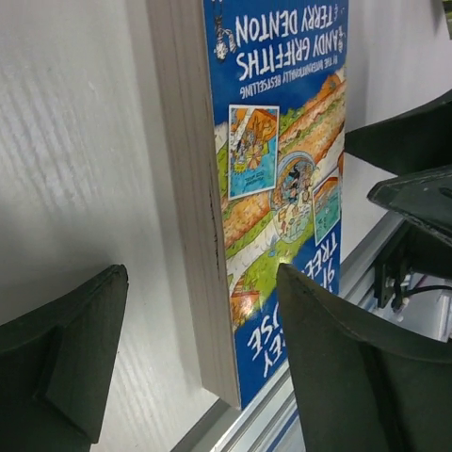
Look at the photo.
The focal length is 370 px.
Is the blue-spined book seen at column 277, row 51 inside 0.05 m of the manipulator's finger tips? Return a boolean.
false
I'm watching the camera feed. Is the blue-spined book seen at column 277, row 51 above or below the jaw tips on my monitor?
above
